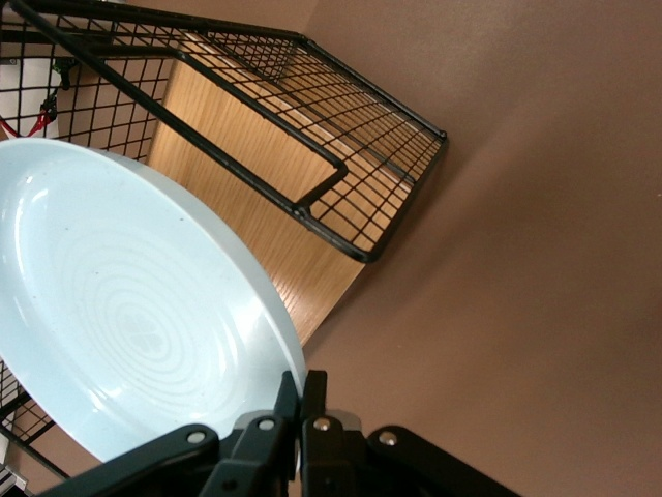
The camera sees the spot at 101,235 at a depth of 6.3 in.
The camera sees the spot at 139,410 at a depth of 7.9 in.
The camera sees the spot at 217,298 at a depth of 6.1 in.
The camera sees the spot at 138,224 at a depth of 5.9 in.
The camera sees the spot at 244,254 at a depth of 5.4 in.
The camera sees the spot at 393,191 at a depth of 7.5 in.
